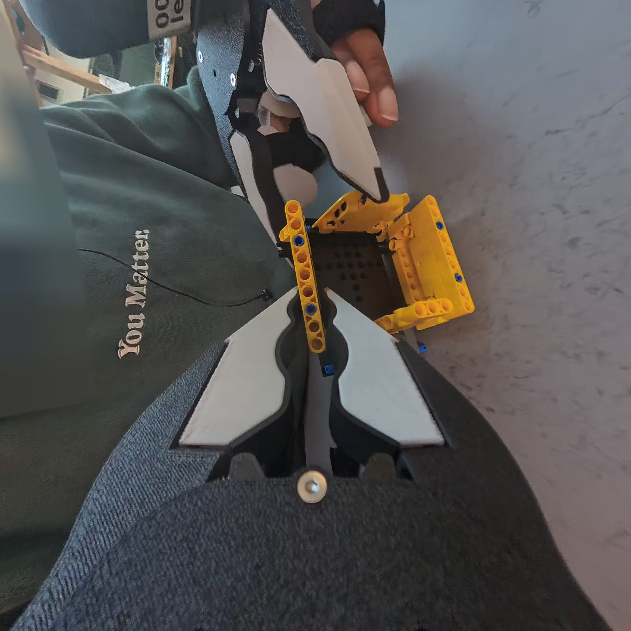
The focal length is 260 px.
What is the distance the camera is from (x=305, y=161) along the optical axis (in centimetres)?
21.1

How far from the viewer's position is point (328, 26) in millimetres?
133

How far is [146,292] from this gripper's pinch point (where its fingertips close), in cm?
18.4

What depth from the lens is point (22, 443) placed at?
19.5 centimetres

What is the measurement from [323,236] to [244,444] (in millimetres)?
135

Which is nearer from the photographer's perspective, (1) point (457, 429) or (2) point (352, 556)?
(2) point (352, 556)

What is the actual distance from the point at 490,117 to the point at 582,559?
218mm

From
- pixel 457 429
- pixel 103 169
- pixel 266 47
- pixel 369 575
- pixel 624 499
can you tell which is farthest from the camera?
pixel 103 169

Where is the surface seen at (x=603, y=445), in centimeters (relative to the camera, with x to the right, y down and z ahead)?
(11.5, 5.2, 10.6)

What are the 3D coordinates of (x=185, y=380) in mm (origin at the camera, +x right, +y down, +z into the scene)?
(-39, 19, 79)

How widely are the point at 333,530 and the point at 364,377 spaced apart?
0.137 ft

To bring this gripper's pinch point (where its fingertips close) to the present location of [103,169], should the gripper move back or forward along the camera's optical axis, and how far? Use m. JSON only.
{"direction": "forward", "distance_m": 0.130}

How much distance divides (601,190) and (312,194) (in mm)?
170

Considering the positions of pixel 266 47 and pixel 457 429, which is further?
pixel 266 47

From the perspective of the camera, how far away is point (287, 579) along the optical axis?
4.1 centimetres

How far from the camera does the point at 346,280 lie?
6.56 inches

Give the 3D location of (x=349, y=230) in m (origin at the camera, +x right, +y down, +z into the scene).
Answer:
(0.022, -0.055, 0.171)

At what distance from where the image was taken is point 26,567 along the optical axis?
0.184 meters

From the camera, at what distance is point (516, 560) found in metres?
0.043

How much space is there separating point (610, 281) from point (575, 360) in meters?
0.034

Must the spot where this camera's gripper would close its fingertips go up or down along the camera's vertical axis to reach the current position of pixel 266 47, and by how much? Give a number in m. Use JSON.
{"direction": "up", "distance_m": 0.119}

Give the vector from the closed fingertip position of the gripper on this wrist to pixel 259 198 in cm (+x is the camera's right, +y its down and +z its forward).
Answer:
(-4.0, -6.9, 3.5)

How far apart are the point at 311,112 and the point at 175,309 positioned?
0.670 feet

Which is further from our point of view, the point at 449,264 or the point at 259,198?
the point at 259,198

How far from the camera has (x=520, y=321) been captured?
13.2 cm

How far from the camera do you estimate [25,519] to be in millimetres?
188

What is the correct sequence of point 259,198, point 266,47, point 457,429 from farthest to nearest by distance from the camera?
point 259,198 → point 266,47 → point 457,429
